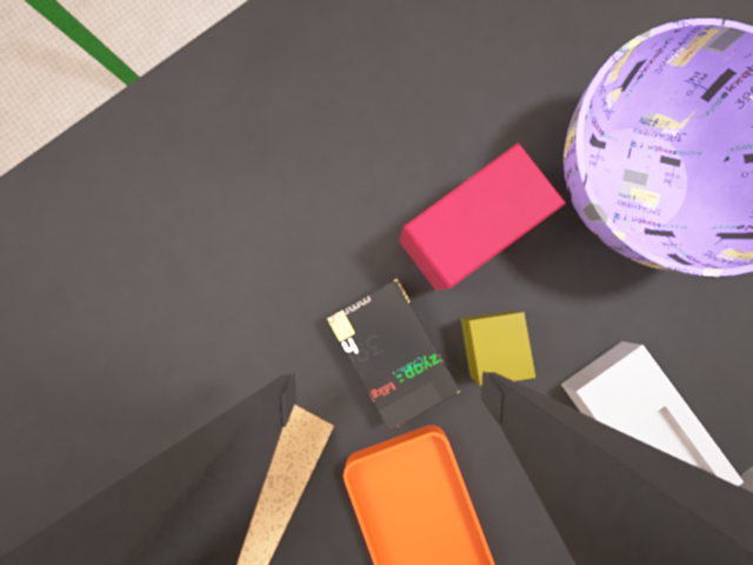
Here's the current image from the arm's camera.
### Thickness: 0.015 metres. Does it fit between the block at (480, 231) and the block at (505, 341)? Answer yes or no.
yes

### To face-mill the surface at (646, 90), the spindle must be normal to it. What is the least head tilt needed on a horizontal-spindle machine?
38 degrees

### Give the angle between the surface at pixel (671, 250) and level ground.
51 degrees

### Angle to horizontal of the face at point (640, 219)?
0 degrees

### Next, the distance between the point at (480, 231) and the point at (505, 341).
0.074 metres

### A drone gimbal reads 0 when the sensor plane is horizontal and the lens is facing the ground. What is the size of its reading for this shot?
3 degrees

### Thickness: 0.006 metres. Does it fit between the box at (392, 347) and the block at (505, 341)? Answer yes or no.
yes

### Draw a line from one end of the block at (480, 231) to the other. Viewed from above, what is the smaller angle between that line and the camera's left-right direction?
36 degrees

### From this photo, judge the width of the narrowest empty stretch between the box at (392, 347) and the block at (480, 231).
0.019 metres

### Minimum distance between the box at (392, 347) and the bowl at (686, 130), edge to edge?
0.114 metres

